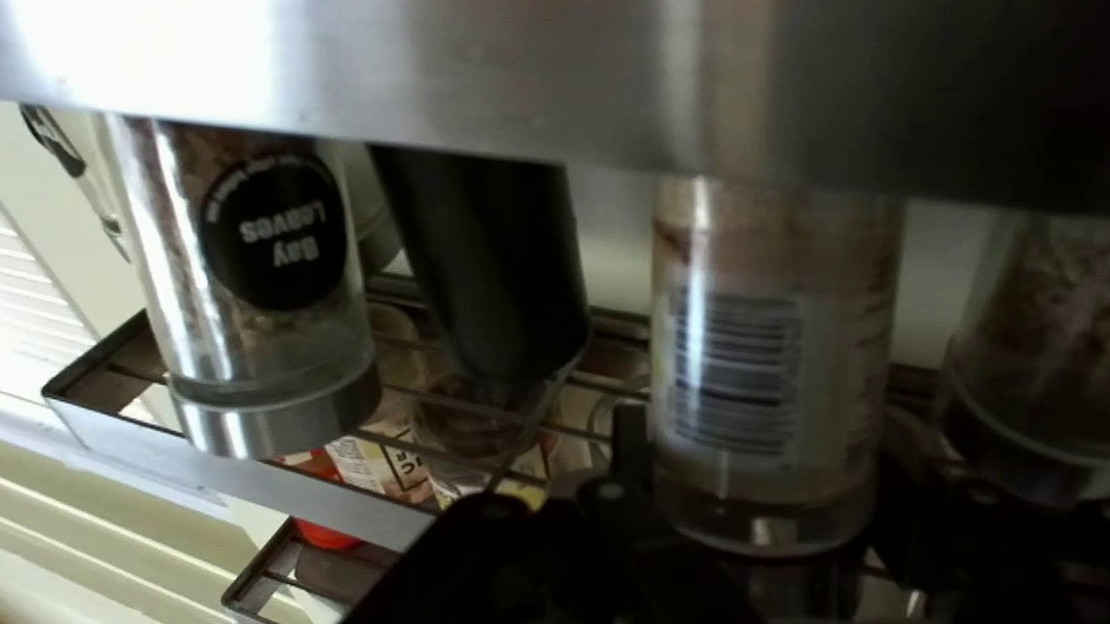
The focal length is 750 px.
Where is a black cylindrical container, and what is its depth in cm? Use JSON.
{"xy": [484, 211], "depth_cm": 14.9}
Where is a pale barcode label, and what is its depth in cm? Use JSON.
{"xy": [730, 412], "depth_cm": 12.1}
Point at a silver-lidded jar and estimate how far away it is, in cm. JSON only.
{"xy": [243, 247], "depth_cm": 13.8}
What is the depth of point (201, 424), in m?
0.16
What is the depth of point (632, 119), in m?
0.09
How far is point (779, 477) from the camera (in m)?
0.12
